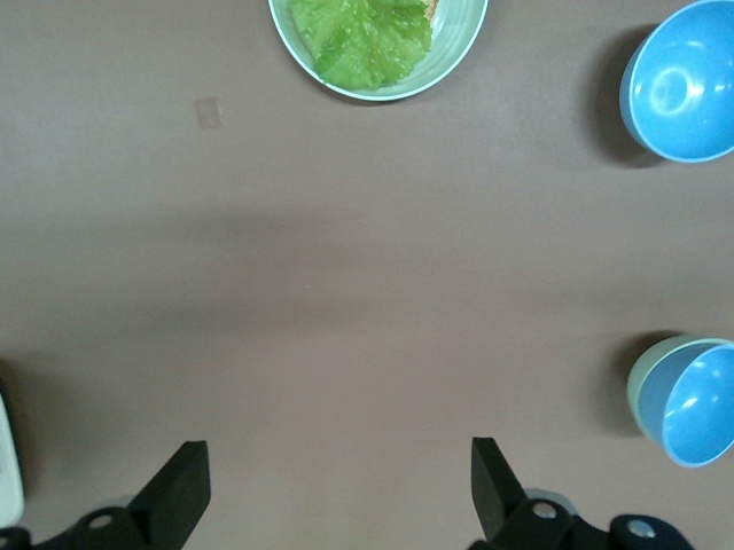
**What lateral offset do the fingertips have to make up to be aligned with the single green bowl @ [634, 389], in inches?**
The lateral move that lines the hand up with the single green bowl @ [634, 389] is 12in right.

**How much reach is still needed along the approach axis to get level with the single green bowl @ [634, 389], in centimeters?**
Projected onto the approach axis, the distance from the fingertips to the single green bowl @ [634, 389] comes to 31cm.

